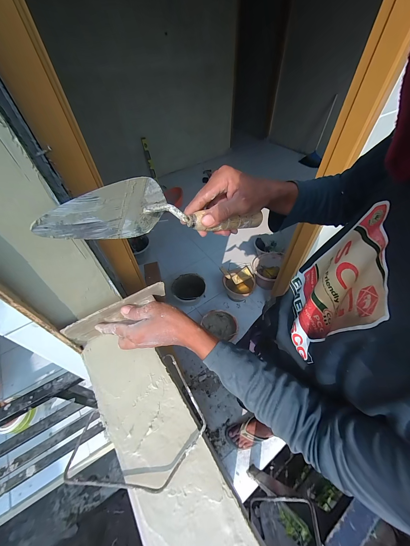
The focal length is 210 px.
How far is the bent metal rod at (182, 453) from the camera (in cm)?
31.4
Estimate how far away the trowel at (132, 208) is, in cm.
29.5
